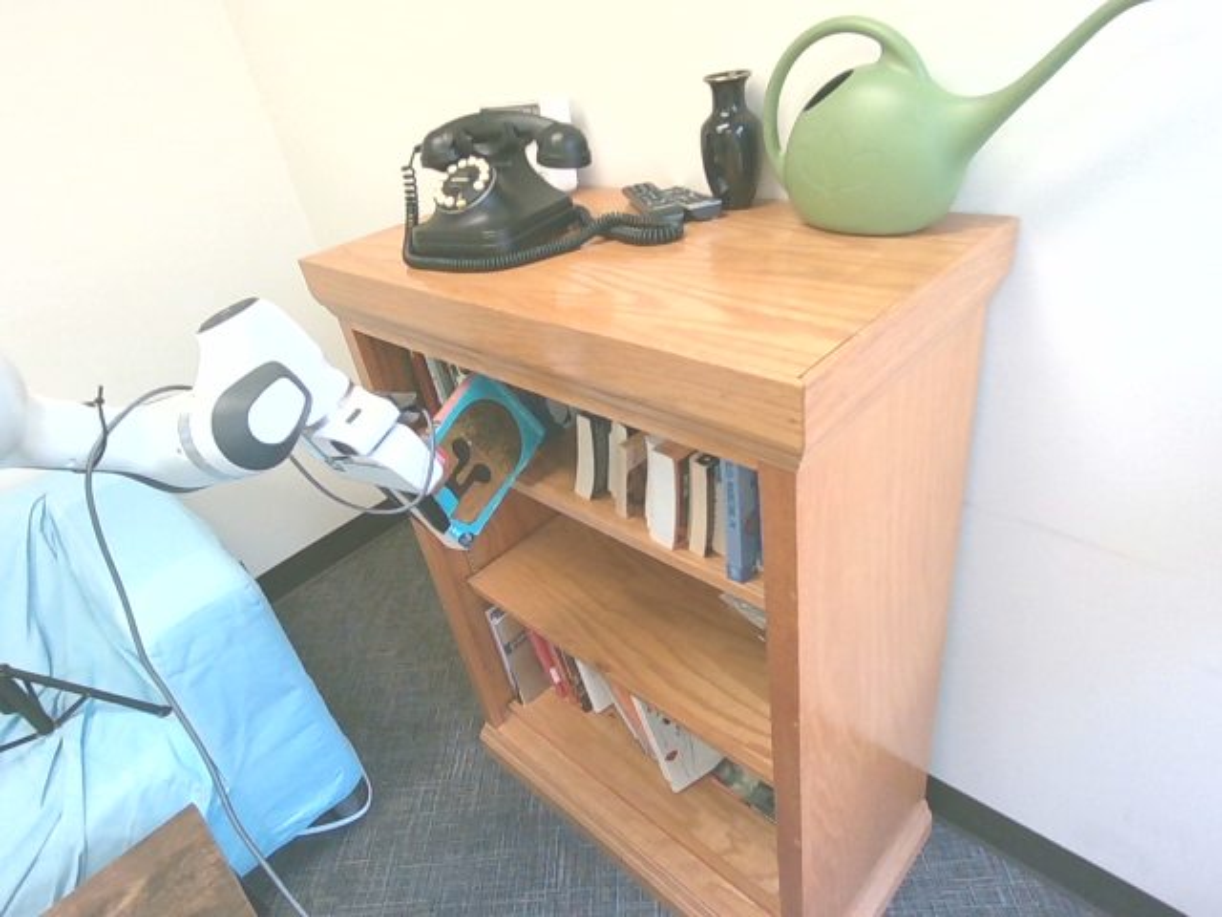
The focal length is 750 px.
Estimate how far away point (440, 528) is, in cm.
92.4
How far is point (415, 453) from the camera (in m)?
0.79
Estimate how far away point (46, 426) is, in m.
0.64
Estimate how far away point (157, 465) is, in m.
0.72
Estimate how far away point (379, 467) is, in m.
0.82
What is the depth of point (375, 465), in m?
0.83
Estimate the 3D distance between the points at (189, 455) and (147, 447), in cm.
5.8
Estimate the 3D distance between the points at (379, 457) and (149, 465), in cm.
21.0
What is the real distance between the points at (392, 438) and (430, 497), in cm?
13.5
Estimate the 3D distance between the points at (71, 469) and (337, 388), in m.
0.24
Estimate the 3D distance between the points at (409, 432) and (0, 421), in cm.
34.3
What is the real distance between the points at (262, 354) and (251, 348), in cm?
1.1
